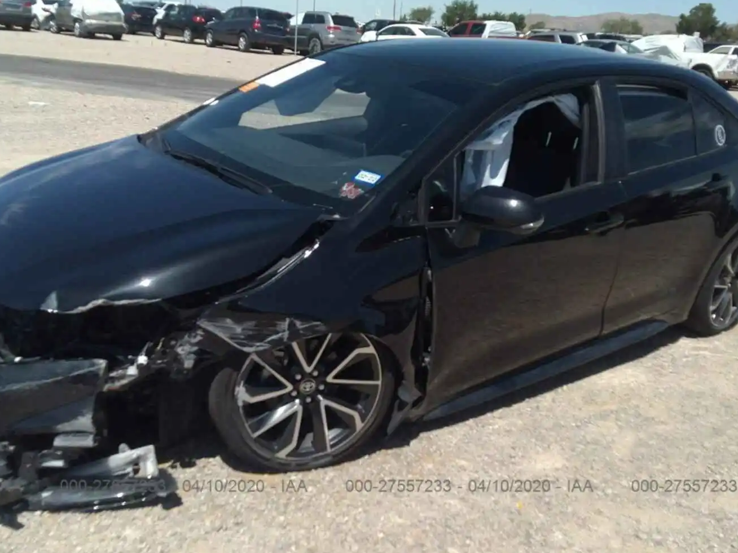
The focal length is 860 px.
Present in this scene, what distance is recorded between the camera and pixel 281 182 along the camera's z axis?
3.65 m

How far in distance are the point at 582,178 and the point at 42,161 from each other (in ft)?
8.65

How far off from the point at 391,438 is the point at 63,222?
1656 millimetres

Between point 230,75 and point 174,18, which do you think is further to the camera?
point 174,18

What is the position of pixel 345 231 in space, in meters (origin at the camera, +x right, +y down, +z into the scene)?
(-0.09, -0.17, 3.32)

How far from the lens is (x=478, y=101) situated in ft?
12.4

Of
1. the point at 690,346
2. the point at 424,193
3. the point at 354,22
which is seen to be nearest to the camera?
the point at 424,193

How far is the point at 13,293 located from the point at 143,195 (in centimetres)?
74

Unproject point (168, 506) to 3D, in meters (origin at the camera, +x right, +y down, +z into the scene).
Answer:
(-0.74, 0.85, 3.16)

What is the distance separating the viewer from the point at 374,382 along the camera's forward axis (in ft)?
11.3

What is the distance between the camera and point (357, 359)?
3398 mm

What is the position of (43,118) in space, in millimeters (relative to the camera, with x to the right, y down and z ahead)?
(-4420, -2151, 11576)

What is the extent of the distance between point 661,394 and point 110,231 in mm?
2892

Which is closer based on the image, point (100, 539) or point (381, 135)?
point (100, 539)

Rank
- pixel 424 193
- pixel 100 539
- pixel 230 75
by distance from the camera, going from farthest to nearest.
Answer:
pixel 230 75, pixel 424 193, pixel 100 539

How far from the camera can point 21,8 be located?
34.0 metres

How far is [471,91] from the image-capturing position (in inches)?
151

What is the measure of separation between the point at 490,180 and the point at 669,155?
116 cm

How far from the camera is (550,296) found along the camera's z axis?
399 cm

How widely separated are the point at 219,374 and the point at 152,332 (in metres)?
0.29

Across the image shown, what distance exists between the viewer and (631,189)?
4.25m

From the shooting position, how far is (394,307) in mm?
3377

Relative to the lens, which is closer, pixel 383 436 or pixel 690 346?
pixel 383 436
